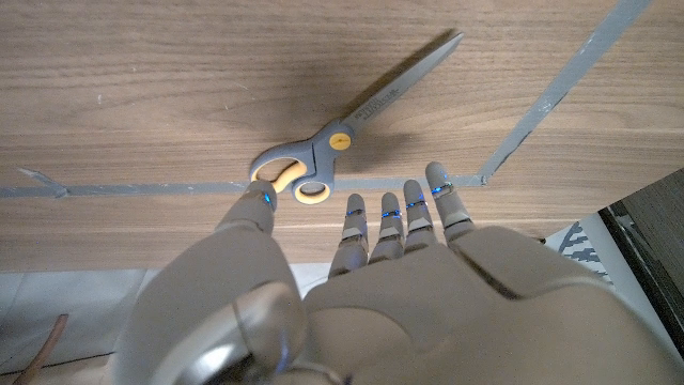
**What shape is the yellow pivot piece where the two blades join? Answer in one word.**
Round

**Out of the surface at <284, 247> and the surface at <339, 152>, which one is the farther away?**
The surface at <284, 247>

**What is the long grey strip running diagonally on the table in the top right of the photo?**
A strip of grey tape

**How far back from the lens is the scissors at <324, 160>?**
Approximately 0.214 m

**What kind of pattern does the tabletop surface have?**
Wood grain

